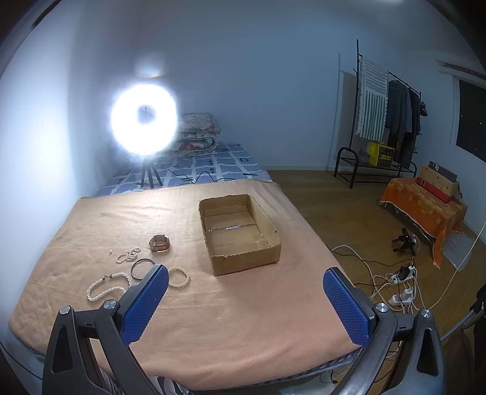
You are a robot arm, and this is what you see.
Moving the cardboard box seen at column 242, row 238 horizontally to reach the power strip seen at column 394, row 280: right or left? right
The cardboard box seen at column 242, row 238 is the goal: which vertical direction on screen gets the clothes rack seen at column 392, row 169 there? down
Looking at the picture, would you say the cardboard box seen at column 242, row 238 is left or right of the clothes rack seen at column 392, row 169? left
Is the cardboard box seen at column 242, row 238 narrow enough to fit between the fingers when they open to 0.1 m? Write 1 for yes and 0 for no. 0
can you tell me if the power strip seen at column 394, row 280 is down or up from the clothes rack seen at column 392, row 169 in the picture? down
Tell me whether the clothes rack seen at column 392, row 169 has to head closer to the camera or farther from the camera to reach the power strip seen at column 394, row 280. closer
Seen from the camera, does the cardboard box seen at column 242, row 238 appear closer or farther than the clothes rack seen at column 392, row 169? closer
